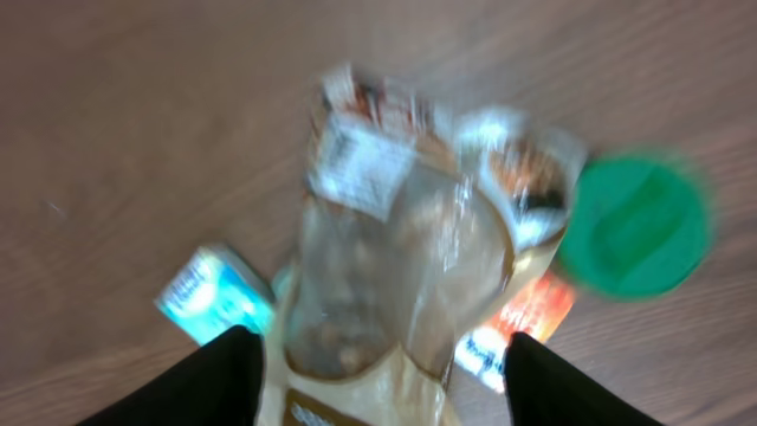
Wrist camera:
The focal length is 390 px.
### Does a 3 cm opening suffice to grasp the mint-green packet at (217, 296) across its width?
no

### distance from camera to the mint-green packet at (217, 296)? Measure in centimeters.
23.6 cm.

